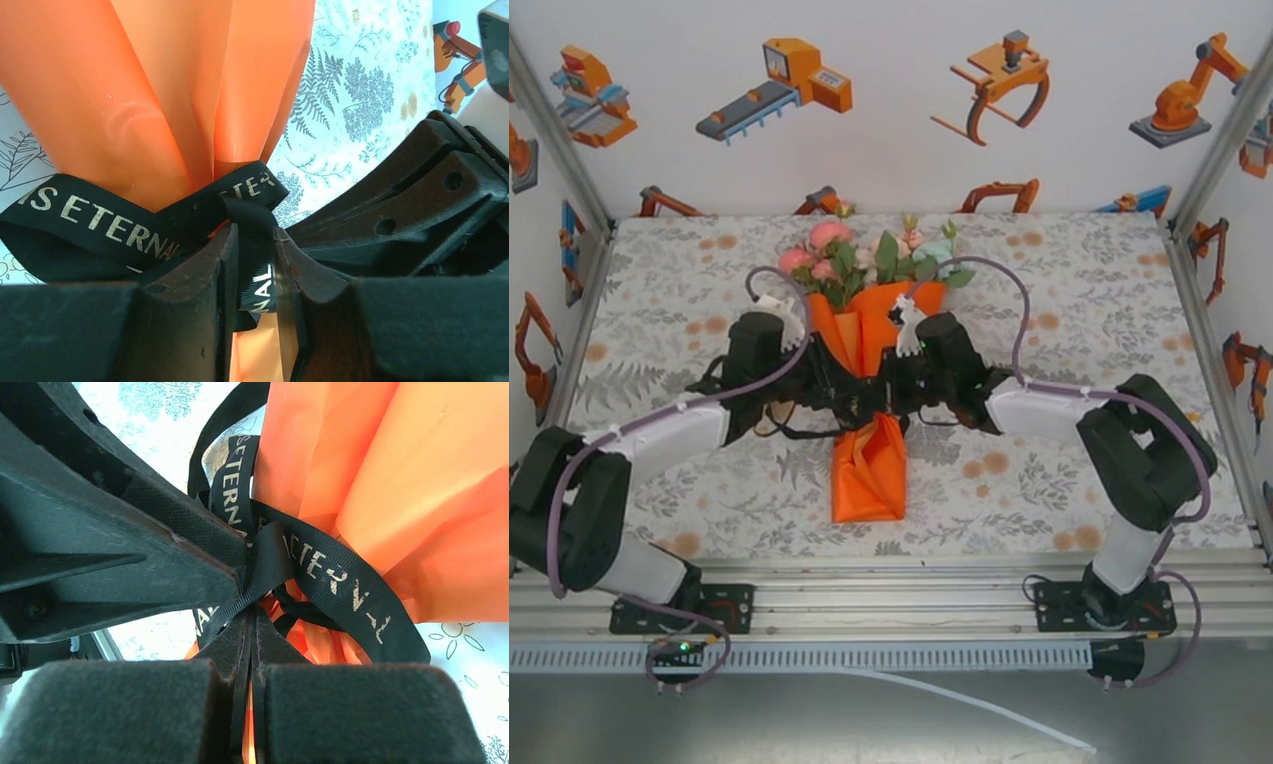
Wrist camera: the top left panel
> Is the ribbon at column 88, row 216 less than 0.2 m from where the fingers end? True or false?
True
